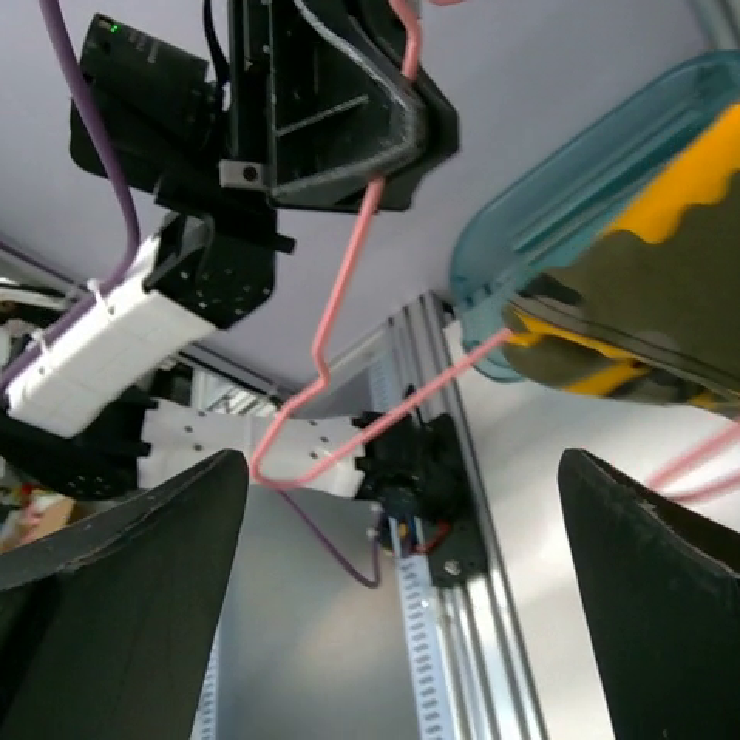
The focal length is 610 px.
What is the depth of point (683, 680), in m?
0.082
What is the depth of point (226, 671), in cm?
81.7
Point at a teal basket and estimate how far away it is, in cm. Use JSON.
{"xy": [552, 212], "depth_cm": 72.6}
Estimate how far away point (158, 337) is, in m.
0.392
